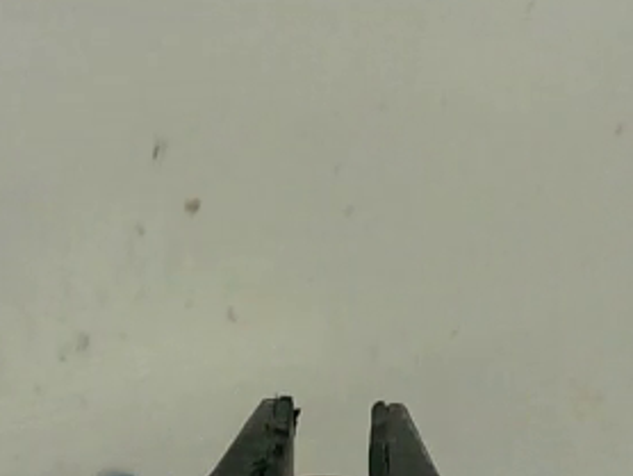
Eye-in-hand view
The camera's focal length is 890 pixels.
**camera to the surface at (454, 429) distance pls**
15.7 in

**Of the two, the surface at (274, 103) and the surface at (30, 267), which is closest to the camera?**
The surface at (30, 267)

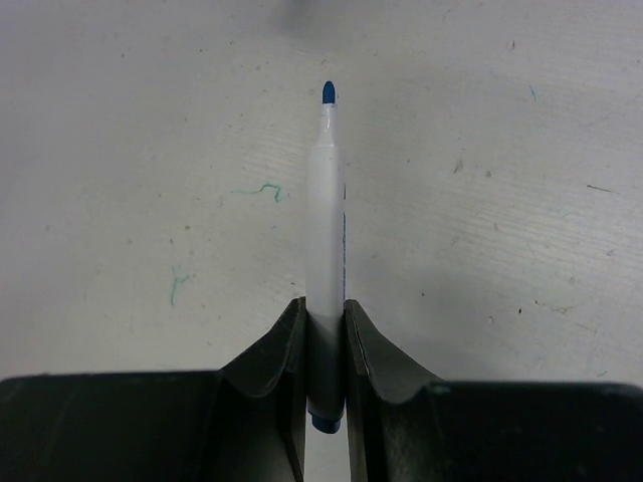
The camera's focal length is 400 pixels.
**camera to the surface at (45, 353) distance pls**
11.7 in

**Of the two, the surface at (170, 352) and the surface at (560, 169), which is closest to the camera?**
The surface at (560, 169)

